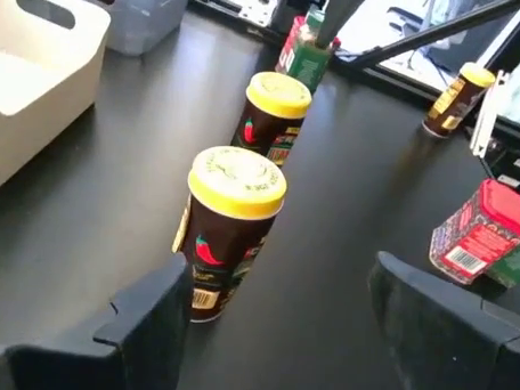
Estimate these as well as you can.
Tell me if the tool tip is pointed at the jars @ (230, 224) with no more than 10 millimeters of miss. True or false?
Answer:
False
Along the direction of approach, how far does the jars @ (230, 224) lie ahead of the tips, in mm?
Answer:
64 millimeters
